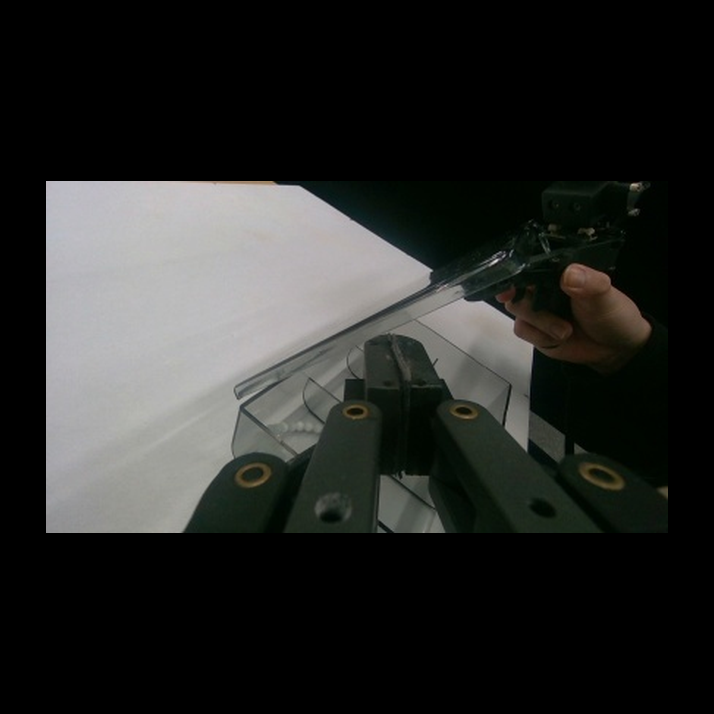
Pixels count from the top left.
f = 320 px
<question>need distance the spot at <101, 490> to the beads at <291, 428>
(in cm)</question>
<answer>9.5</answer>
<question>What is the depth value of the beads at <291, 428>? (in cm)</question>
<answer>19.9</answer>
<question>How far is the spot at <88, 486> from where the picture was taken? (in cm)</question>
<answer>13.7</answer>
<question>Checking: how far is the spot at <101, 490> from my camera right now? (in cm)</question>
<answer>13.7</answer>
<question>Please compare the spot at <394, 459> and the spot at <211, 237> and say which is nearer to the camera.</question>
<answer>spot at <394, 459></answer>
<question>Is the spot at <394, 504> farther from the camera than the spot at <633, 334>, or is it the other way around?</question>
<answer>spot at <633, 334></answer>
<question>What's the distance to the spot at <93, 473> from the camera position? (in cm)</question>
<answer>14.1</answer>
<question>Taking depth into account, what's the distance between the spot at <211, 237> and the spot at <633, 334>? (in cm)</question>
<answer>41.8</answer>
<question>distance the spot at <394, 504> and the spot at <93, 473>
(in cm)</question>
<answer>15.2</answer>
